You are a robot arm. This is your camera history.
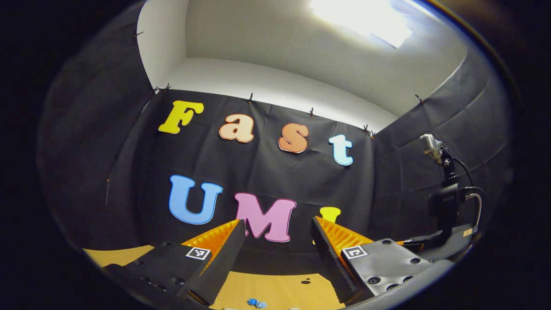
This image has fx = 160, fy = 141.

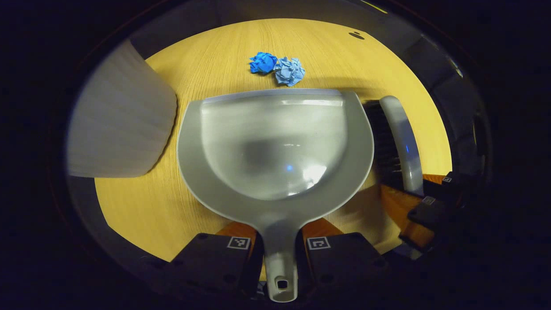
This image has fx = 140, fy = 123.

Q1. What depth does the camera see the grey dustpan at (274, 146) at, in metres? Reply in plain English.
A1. About 0.169 metres.

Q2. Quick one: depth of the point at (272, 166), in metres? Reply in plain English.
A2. Somewhere near 0.166 metres.

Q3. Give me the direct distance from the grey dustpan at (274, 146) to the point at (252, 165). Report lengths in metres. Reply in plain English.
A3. Best guess: 0.038 metres.

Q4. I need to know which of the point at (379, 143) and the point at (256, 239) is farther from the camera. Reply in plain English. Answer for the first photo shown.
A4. The point at (379, 143) is more distant.

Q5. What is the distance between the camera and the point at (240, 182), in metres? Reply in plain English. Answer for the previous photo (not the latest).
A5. Maybe 0.623 metres.

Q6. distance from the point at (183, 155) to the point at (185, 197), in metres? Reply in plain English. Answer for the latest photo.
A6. Just about 0.092 metres.

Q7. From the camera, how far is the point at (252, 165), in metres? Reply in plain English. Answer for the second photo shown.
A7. Its depth is about 0.165 metres.

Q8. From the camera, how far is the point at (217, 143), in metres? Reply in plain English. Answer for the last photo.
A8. 0.166 metres from the camera.

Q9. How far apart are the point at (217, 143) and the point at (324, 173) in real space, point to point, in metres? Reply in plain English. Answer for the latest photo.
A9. roughly 0.139 metres

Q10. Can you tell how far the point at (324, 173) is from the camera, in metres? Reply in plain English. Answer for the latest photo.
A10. About 0.161 metres from the camera.

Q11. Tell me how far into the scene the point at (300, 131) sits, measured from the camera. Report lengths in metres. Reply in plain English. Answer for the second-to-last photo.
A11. The point at (300, 131) sits about 0.770 metres away.

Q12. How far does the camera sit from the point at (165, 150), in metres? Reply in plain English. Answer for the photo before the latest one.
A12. It's roughly 0.608 metres from the lens.

